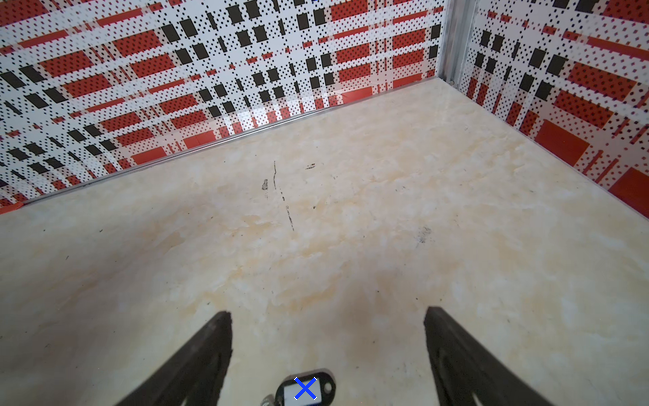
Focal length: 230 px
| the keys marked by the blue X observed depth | 184 mm |
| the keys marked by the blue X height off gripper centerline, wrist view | 123 mm down |
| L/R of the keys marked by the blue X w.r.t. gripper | left |
